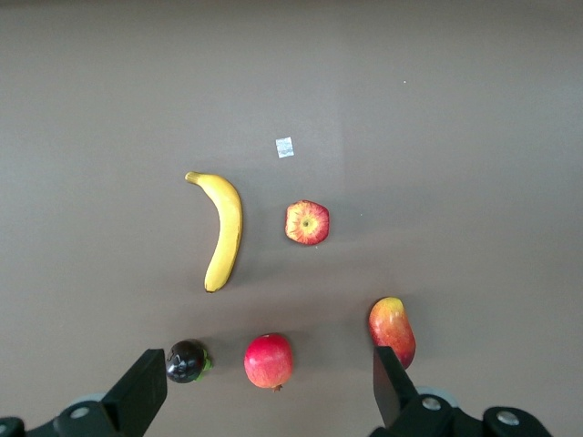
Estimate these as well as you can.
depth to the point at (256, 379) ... 523 millimeters
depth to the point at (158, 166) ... 559 millimeters
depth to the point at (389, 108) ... 559 millimeters
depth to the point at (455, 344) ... 594 millimeters
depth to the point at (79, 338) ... 580 millimeters
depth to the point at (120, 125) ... 552 millimeters
